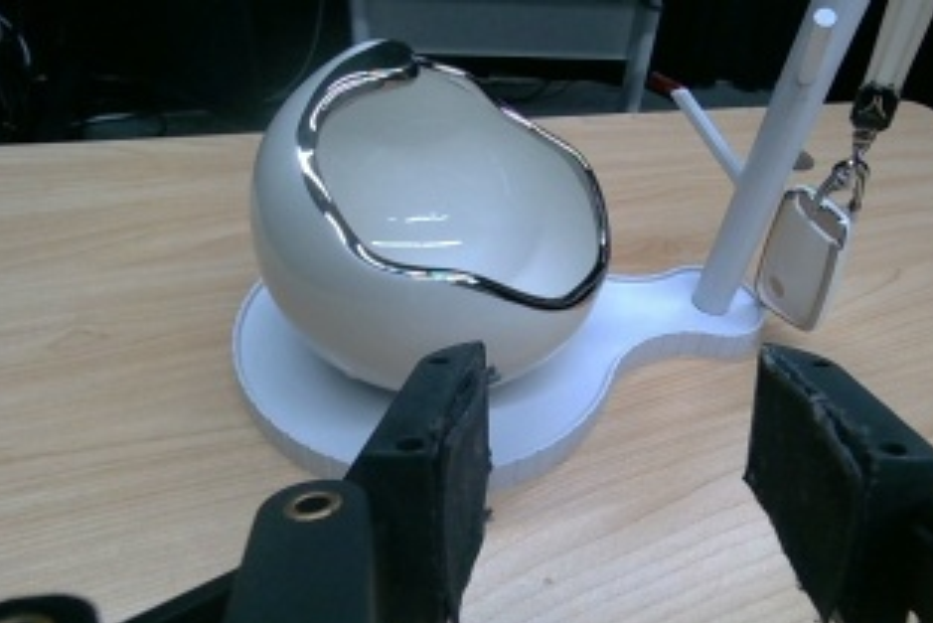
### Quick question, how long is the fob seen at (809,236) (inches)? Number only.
2.3

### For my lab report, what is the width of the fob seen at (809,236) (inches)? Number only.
1.4

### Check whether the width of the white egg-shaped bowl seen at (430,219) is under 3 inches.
No.

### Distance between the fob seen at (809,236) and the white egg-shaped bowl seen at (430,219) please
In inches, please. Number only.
6.7

